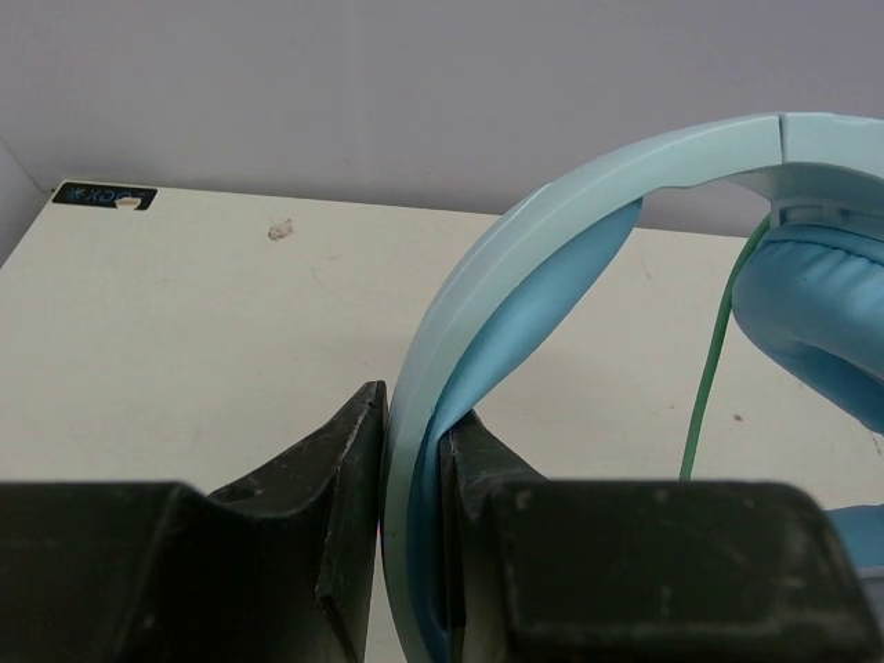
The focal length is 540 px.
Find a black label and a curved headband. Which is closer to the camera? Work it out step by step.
Black label: at (104, 198), depth ≈ 59.3 cm
Curved headband: at (580, 181), depth ≈ 11.5 cm
Comparison: 11.5 < 59.3
Answer: curved headband
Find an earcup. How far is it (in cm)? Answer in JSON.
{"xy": [815, 305], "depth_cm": 12.9}
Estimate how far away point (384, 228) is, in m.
0.572
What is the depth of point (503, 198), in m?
0.581
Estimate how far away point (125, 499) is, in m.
0.037
